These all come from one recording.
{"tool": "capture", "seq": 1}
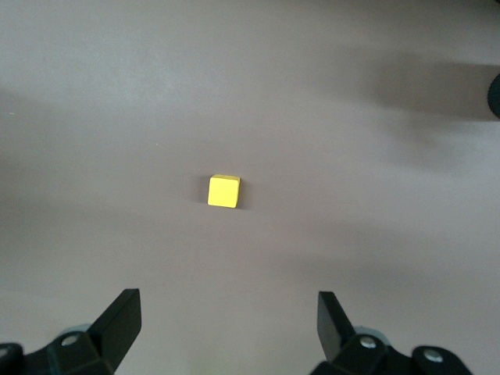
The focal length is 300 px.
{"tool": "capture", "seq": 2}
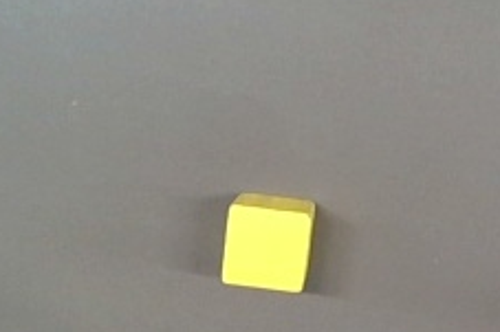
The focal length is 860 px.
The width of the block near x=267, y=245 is 55 millimeters.
